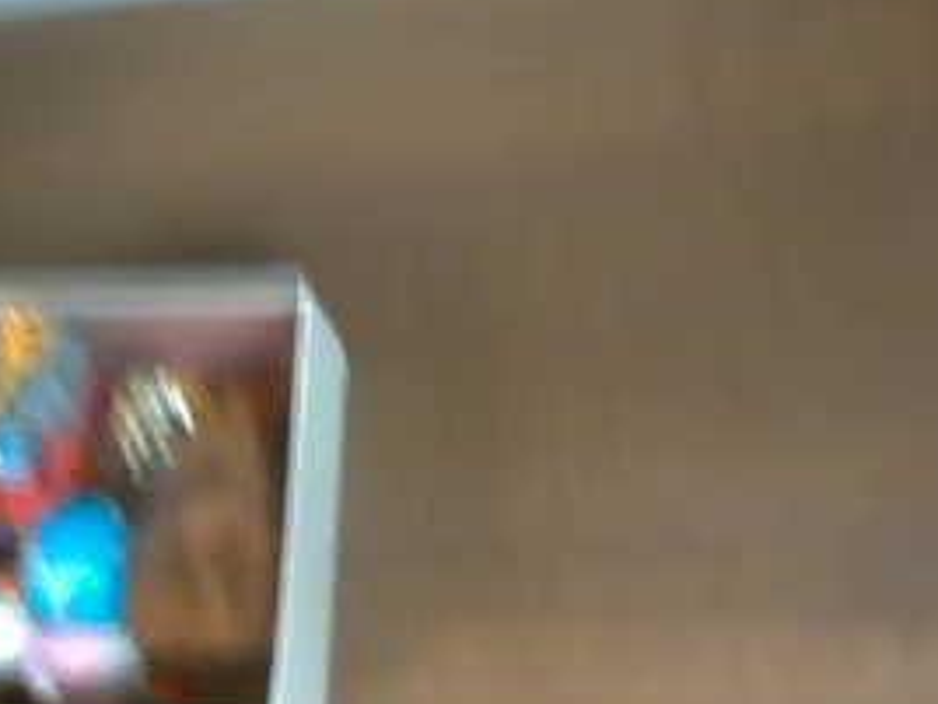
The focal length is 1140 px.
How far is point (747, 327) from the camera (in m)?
0.585
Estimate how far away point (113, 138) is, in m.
0.690
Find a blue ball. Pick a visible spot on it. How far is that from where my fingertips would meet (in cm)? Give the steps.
Where the fingertips would meet: pixel (421, 616), depth ≈ 9.5 cm
Blue ball: pixel (78, 541), depth ≈ 51.6 cm
Ahead = object depth - fingertip depth = 51.6 - 9.5 = 42.1 cm
Right of the fingertips ≈ -15.7 cm
Down from the fingertips ≈ 12.1 cm
Total distance = √(ahead² + right² + down²) = √(42.1² + (-15.7)² + 12.1²) = 46.5 cm
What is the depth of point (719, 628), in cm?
52.2
